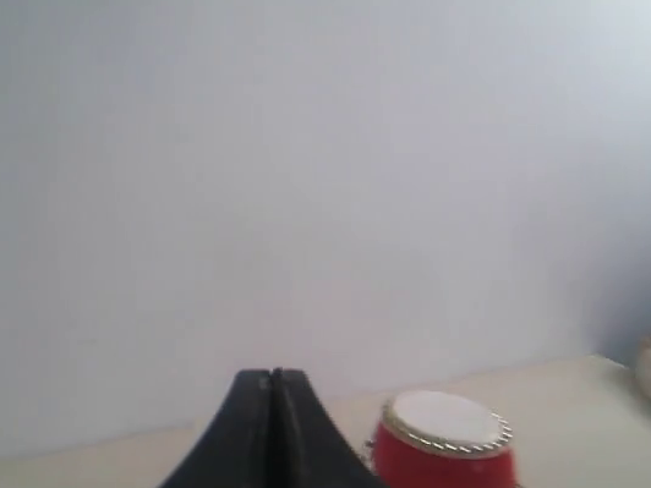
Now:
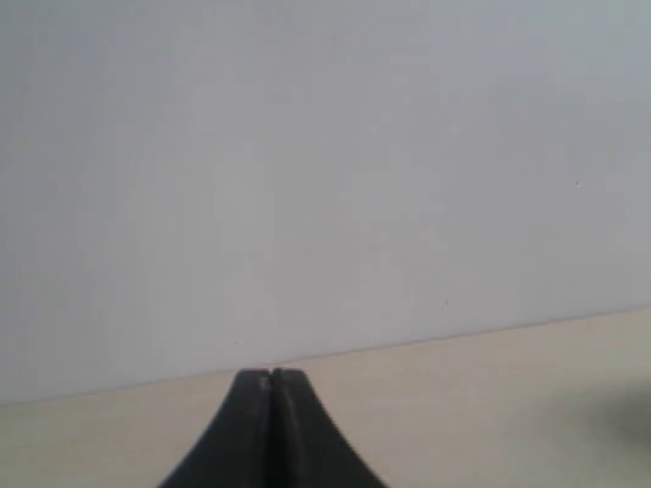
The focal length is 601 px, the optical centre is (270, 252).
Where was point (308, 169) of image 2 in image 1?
[31, 260]
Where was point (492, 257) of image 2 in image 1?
[204, 352]
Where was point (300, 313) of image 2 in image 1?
[7, 405]
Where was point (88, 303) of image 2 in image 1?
out of view
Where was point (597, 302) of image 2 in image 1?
hidden
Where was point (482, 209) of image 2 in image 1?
[199, 309]
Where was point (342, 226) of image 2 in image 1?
[62, 318]
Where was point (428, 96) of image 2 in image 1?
[158, 204]
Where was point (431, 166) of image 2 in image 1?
[155, 268]
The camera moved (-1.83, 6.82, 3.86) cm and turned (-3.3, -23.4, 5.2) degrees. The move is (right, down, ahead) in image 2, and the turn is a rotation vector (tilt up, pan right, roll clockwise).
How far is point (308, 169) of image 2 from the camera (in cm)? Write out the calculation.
Match in image 1: (31, 260)
Lens distortion: small
Corrected for the turn = (31, 260) rotated by (3.3, 23.4, -5.2) degrees = (288, 235)
Shift in y = 235 - 169 = 66 px
Pixels from centre = 235 - 252 = -17 px
Depth = (focal length × move down - pixels from centre × move ahead) / shift = (601 × 6.82 - (-17) × 3.86) / 66 = (4098.82 - (-65.62)) / 66 = 4164.44 / 66 = 63.1 cm
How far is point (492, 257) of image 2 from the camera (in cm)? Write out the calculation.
Match in image 1: (204, 352)
Lens distortion: small
Corrected for the turn = (204, 352) rotated by (3.3, 23.4, -5.2) degrees = (463, 314)
Shift in y = 314 - 257 = 57 px
Pixels from centre = 314 - 252 = 62 px
Depth = (focal length × move down - pixels from centre × move ahead) / shift = (601 × 6.82 - 62 × 3.86) / 57 = (4098.82 - 239.32) / 57 = 3859.5 / 57 = 67.7 cm
